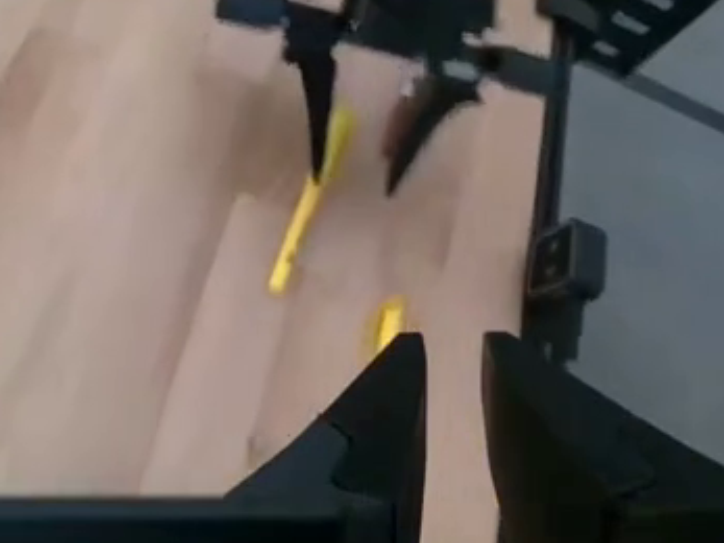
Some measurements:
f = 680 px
How far does the point at (195, 195) lie from the point of view of this shot? I need it in cm. Return JSON. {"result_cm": 39.3}
How far does the point at (420, 13) lie from the point of view of this shot? I need it in cm. Return JSON. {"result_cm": 30.4}
Find the depth of the point at (1, 266). I need it in cm. Return JSON. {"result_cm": 34.8}
Estimate the distance from the camera to the point at (689, 193). I need it in cm. Return JSON. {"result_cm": 173.6}
Measure how far the point at (424, 237) and the point at (480, 285) are from each other. I need it in cm. Return JSON. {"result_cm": 4.8}
